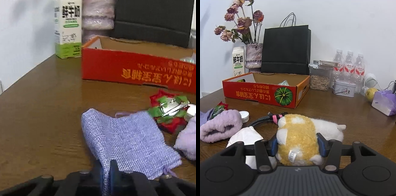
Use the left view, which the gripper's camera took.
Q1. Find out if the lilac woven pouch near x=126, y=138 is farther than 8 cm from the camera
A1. Yes

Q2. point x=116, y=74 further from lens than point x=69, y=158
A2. Yes

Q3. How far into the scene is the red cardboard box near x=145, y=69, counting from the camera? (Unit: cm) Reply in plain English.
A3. The red cardboard box near x=145, y=69 sits about 35.0 cm away.

